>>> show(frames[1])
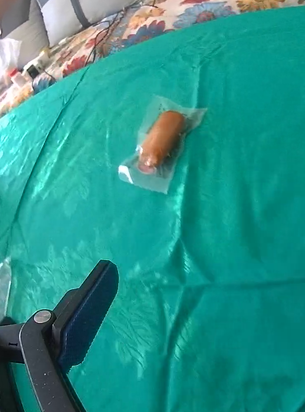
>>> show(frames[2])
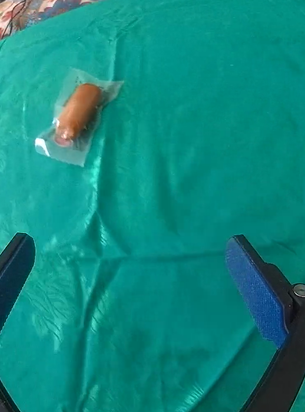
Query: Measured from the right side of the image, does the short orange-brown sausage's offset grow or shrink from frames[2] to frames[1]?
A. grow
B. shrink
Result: B
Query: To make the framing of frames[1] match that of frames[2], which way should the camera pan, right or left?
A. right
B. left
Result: A
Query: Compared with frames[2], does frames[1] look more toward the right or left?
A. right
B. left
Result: B
